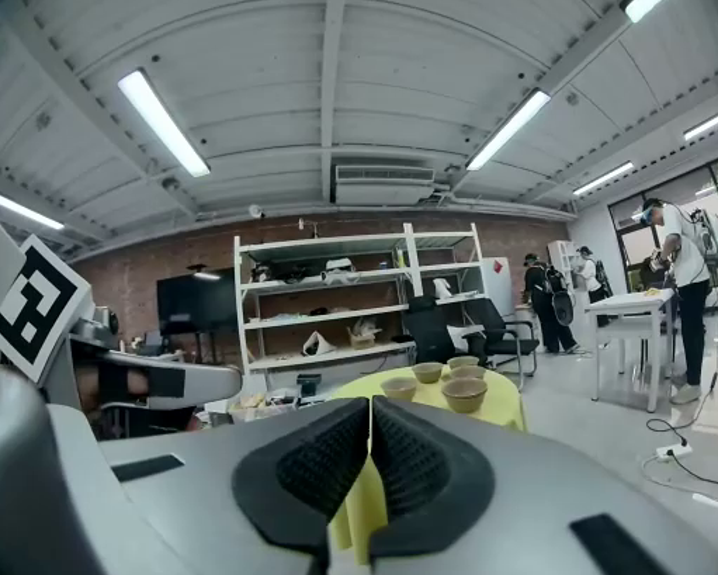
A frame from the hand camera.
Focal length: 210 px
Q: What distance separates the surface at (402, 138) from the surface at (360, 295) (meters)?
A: 2.12 meters.
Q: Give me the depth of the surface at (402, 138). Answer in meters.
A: 2.23 meters.
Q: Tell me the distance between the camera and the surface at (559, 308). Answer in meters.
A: 2.31 meters.
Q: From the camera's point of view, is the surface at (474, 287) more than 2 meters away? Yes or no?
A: Yes.
